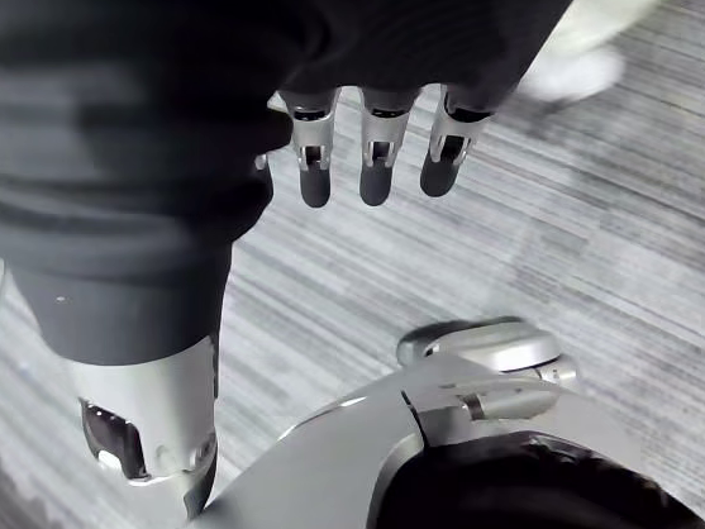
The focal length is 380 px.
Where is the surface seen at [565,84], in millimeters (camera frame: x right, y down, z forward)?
(269, -228, 518)

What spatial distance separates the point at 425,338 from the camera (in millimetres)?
547

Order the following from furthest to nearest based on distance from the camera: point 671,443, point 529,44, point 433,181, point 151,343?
1. point 671,443
2. point 433,181
3. point 529,44
4. point 151,343

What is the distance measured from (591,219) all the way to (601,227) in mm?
15

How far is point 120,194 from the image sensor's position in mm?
50

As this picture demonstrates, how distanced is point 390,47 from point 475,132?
9.1 cm

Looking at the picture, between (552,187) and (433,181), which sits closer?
(433,181)

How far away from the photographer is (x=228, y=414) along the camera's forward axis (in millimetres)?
653

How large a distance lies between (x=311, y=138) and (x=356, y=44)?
0.346 ft

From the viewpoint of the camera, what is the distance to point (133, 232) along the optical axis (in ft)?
0.174

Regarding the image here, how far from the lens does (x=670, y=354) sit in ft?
1.593

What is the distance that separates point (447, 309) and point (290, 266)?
0.257m

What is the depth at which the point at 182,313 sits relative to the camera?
0.209ft

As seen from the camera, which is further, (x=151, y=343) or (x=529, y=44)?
(x=529, y=44)

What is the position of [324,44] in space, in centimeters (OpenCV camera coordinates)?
(-0.4, -3.1, 5.7)

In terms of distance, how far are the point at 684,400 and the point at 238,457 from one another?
65.5 centimetres

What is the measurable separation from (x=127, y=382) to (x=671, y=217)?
604mm

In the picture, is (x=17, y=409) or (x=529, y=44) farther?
(x=17, y=409)

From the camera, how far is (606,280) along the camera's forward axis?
0.502 m

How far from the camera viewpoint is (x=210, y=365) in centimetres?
7.6

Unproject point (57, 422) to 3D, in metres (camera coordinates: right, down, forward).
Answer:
(-0.632, 0.337, 0.752)

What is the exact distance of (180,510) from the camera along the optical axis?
0.262ft

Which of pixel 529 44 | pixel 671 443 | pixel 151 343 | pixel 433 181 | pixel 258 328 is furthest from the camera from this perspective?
pixel 258 328
